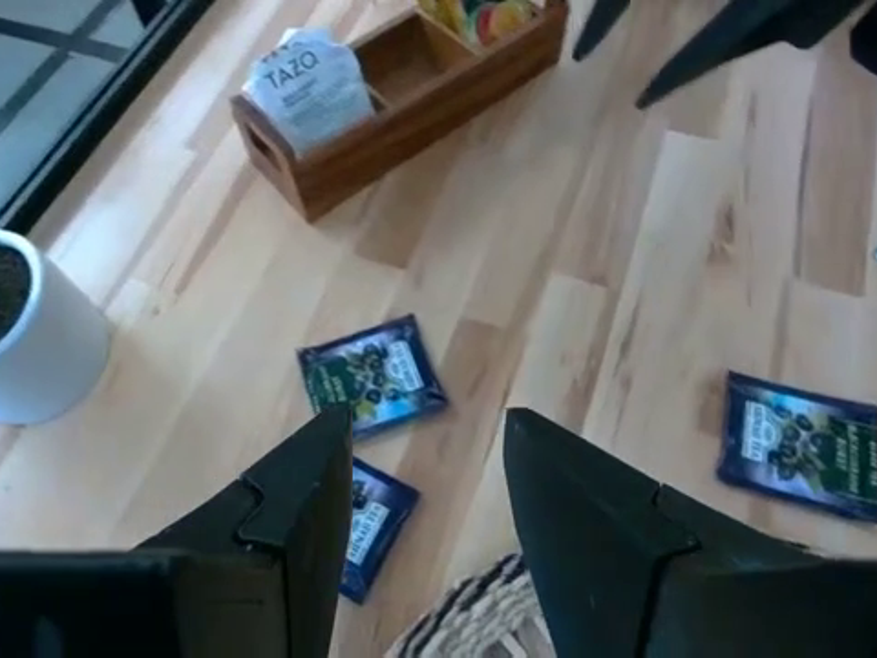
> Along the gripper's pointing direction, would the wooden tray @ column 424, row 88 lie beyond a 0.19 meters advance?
Yes.
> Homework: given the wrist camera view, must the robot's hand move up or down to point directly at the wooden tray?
Up.
